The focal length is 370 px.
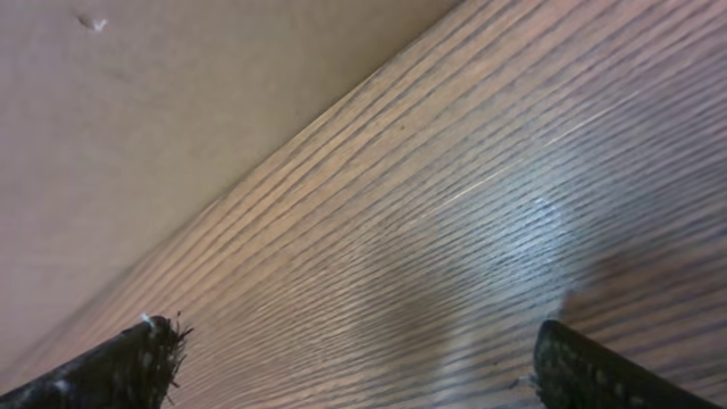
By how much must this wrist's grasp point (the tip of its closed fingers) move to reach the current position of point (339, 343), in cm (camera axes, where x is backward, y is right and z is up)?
(-8.7, -1.0, -3.5)

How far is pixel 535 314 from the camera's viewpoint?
0.455 feet

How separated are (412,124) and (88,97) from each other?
5.53 inches

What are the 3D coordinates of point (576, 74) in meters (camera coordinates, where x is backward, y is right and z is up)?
(-0.143, 0.085, 0.050)

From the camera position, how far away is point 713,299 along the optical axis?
4.47 inches

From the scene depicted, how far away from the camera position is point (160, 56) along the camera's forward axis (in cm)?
14.8

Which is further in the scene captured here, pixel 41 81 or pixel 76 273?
pixel 76 273

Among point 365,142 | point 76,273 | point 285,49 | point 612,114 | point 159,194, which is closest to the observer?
point 612,114

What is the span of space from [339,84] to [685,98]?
145 mm

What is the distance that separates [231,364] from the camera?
0.219 m

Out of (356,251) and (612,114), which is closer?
(612,114)

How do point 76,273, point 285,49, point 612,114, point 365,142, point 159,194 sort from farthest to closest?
point 76,273 > point 159,194 > point 365,142 > point 285,49 > point 612,114

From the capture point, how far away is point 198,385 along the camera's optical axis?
231 mm

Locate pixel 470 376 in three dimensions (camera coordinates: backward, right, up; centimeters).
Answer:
(-14.7, 4.5, -7.0)

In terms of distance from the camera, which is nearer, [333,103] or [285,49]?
[285,49]

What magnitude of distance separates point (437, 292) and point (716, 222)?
0.315ft

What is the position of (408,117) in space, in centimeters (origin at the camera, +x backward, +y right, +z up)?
(-17.9, 2.3, 4.1)

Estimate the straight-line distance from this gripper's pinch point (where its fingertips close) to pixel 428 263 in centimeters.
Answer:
7.5

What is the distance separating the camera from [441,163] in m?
0.167

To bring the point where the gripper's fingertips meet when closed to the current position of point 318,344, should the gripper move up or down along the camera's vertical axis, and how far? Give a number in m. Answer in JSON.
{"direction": "down", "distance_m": 0.038}

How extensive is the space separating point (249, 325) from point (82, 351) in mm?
208

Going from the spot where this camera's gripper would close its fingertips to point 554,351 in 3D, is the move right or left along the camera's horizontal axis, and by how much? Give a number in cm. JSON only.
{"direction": "right", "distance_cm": 4.6}

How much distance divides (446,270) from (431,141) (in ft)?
0.194

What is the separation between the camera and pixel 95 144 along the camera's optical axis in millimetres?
174

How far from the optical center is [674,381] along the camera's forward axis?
0.377 ft

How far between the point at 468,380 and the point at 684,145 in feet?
0.375

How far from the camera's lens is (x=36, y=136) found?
158 millimetres
